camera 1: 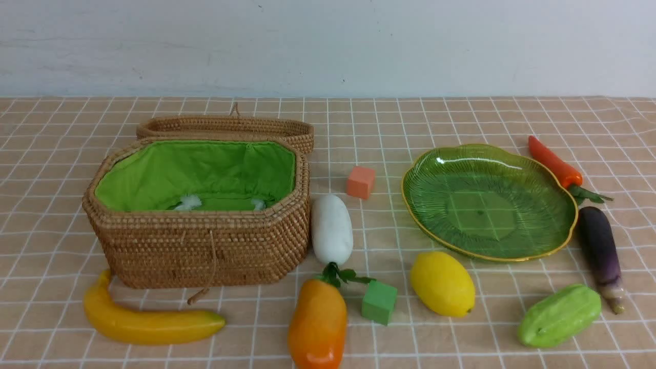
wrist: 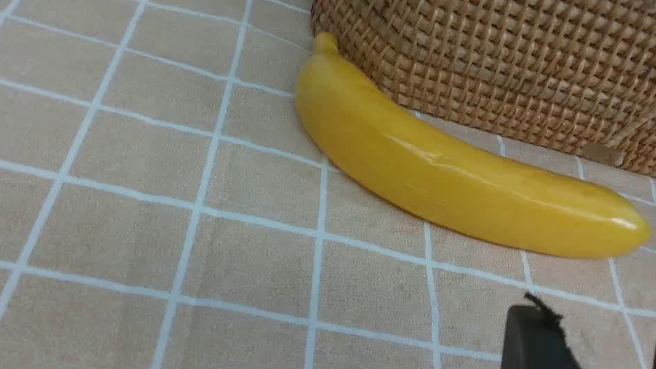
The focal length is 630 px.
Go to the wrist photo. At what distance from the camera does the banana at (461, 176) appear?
Looks like 0.254 meters.
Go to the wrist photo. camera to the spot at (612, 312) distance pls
0.280 meters.
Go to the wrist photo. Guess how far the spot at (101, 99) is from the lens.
Roughly 0.274 meters from the viewpoint.
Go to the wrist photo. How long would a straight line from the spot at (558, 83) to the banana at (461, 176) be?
About 0.079 meters.
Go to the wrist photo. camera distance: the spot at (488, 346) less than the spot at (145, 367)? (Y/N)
N
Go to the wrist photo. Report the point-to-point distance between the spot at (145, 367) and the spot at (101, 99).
Approximately 0.124 meters.
